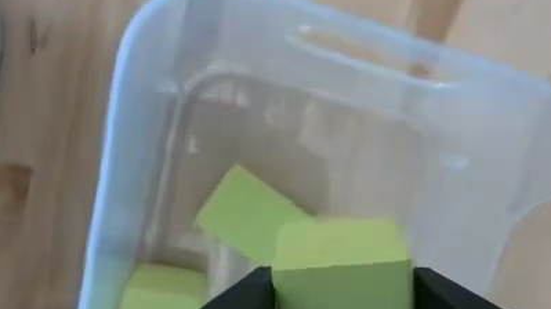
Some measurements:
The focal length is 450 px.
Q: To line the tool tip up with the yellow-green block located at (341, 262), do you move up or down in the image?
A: up
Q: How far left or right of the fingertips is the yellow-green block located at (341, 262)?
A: left by 0.3 cm
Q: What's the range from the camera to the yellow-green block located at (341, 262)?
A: about 9.4 cm
